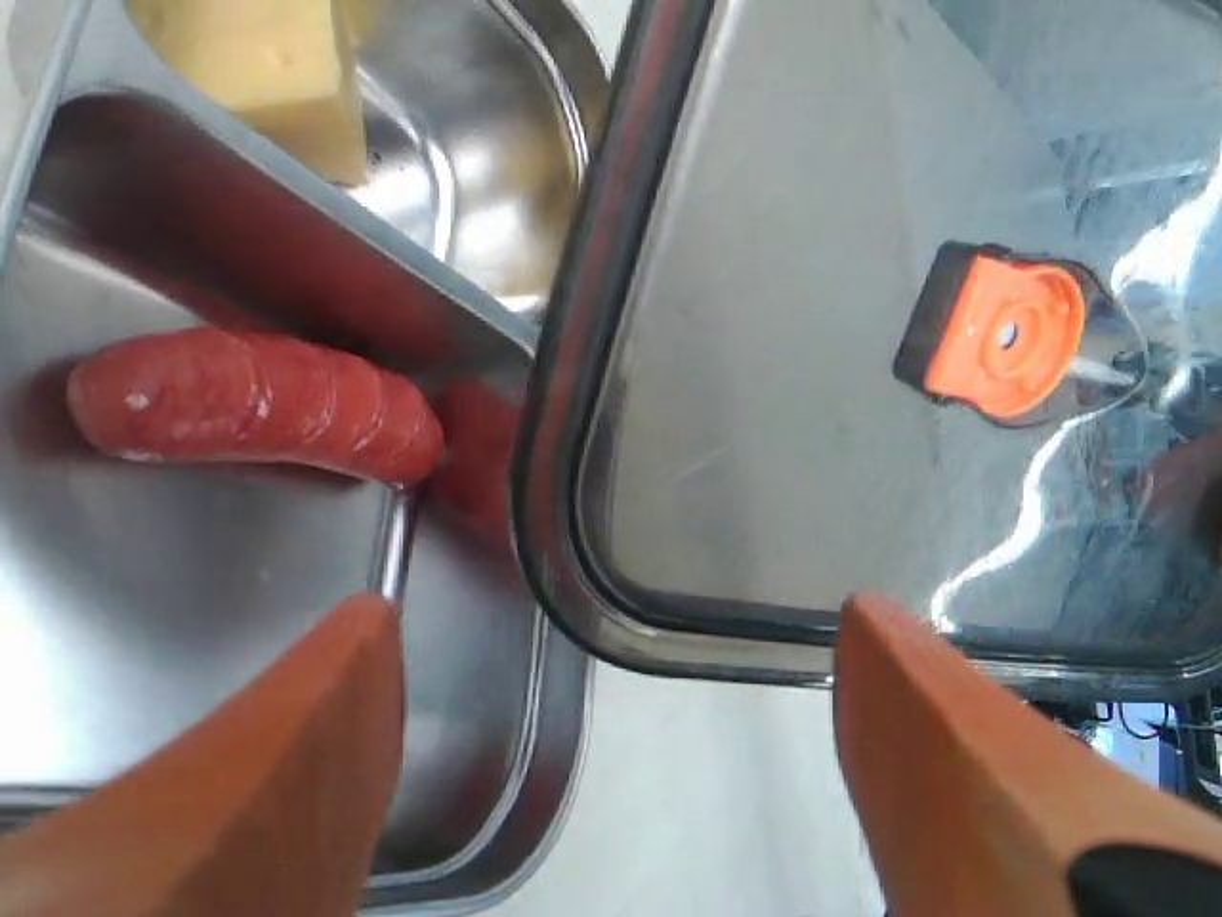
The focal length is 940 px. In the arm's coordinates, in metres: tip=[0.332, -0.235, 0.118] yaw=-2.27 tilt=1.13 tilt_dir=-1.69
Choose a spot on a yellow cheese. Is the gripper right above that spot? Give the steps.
Yellow cheese: pixel (273, 58)
Going straight down, the gripper lands at: (37, 634)
Error right in the picture ≈ 0.020 m
Error up in the picture ≈ 0.120 m
Picture right, in the arm's axes = (cos(yaw), sin(yaw)) = (cos(-2.27), sin(-2.27)) = (-0.644, -0.765)
Picture up, in the arm's axes = (-sin(yaw), cos(yaw)) = (0.765, -0.644)
Move = error right × picture right + error up × picture up = 0.020 × (-0.644, -0.765) + 0.120 × (0.765, -0.644) = (0.079, -0.093) m
New position = tip + move = (0.332, -0.235) + (0.079, -0.093) = (0.411, -0.328) m
Distance to move = √(0.079² + (-0.093)²) = 0.122 m
Lined up (within 0.02 m)? 0.122 ≥ 0.02, so no
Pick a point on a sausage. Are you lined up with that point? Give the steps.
Sausage: pixel (201, 392)
Going straight down, the gripper lands at: (37, 634)
Error right in the picture ≈ 0.016 m
Error up in the picture ≈ 0.048 m
Picture right, in the arm's axes = (cos(yaw), sin(yaw)) = (cos(-2.27), sin(-2.27)) = (-0.644, -0.765)
Picture up, in the arm's axes = (-sin(yaw), cos(yaw)) = (0.765, -0.644)
Move = error right × picture right + error up × picture up = 0.016 × (-0.644, -0.765) + 0.048 × (0.765, -0.644) = (0.026, -0.043) m
New position = tip + move = (0.332, -0.235) + (0.026, -0.043) = (0.358, -0.278) m
Distance to move = √(0.026² + (-0.043)²) = 0.050 m
Lined up (within 0.02 m)? 0.050 ≥ 0.02, so no
